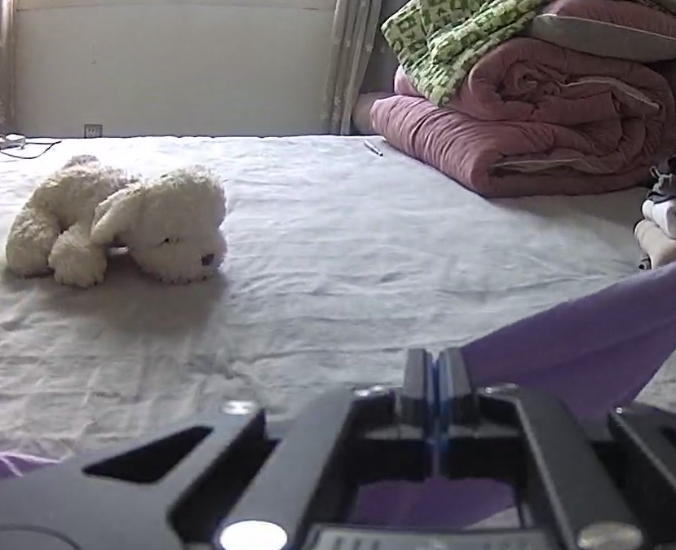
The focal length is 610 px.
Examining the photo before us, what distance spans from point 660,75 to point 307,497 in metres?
1.359

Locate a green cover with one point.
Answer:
(477, 6)

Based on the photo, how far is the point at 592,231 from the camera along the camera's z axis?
89.3 centimetres

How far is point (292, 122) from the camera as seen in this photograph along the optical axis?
103.62 inches

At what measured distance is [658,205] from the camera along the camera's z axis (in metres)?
0.661

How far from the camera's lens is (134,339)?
0.530 metres

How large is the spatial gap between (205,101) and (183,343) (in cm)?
221.5

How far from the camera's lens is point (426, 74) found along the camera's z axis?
4.084 ft

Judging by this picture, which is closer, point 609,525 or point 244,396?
point 609,525

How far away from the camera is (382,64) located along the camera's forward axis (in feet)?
8.282

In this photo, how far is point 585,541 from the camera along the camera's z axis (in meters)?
0.061

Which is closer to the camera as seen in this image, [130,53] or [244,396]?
[244,396]

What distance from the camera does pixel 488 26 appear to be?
44.28 inches

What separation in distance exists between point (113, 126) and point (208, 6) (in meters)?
0.662

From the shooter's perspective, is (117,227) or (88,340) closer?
(88,340)

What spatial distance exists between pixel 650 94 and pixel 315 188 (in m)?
0.745

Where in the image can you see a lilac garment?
(611, 335)

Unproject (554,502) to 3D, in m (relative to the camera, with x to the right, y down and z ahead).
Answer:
(0.026, 0.029, 0.069)

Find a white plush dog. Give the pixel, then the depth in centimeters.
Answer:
[120, 227], 62.8 centimeters

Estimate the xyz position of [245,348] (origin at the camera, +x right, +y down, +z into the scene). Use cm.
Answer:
(-8.2, 6.4, 53.0)
